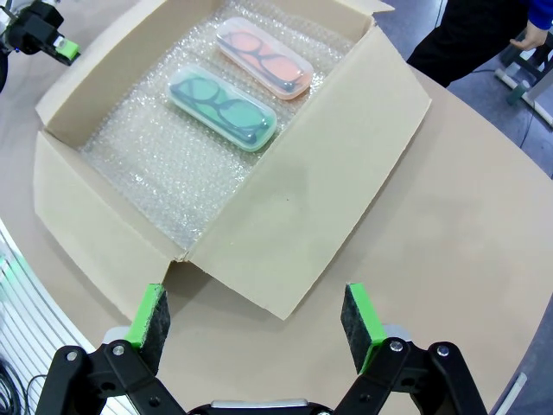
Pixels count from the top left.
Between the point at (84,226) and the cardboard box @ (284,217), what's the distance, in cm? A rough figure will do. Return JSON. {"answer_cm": 22}
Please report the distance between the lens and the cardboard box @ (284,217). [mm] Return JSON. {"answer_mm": 302}
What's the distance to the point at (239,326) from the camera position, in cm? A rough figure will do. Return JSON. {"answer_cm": 35}
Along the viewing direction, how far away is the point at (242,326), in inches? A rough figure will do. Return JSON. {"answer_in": 14}
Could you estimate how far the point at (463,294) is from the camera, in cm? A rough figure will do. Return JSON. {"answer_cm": 34}
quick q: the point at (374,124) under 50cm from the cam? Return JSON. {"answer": true}
